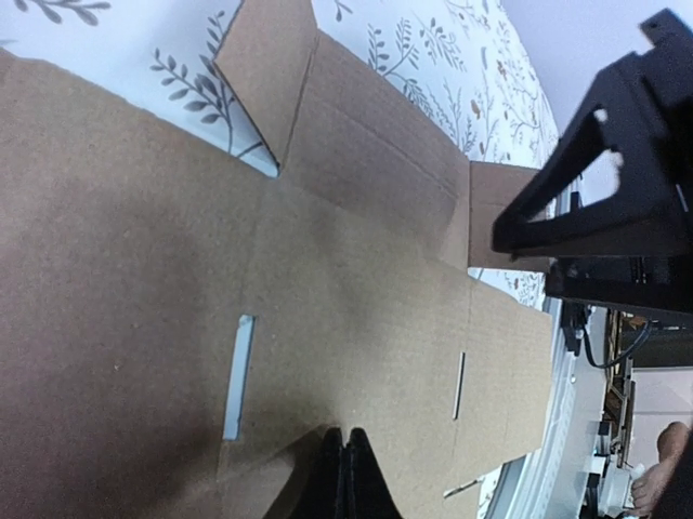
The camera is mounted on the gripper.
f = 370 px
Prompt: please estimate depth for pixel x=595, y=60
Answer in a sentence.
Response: The camera is 13.6 inches from pixel x=595, y=60.

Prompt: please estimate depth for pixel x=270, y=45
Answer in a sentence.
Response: The camera is 3.5 inches from pixel x=270, y=45.

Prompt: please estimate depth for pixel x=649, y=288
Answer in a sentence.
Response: The camera is 4.3 inches from pixel x=649, y=288.

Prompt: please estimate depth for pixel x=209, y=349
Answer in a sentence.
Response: The camera is 2.9 inches from pixel x=209, y=349.

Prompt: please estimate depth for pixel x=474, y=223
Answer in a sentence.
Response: The camera is 6.5 inches from pixel x=474, y=223.

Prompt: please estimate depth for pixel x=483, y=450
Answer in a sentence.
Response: The camera is 6.4 inches from pixel x=483, y=450.

